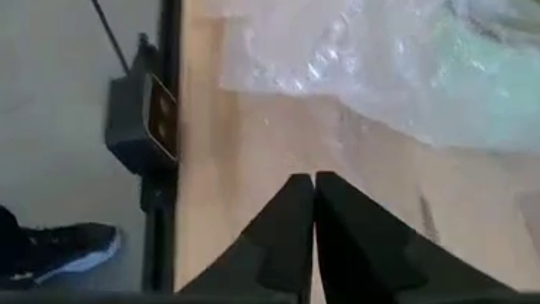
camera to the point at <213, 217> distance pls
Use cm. 28.0cm
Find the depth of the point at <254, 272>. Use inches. 2.4in
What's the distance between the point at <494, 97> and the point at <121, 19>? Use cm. 149.6cm
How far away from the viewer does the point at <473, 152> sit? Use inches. 10.5in
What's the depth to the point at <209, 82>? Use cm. 32.8cm
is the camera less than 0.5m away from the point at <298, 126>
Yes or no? Yes
